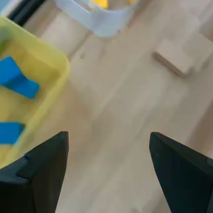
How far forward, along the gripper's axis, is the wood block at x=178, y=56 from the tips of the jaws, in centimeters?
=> 21.6 cm.
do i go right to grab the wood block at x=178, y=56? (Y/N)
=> Y.
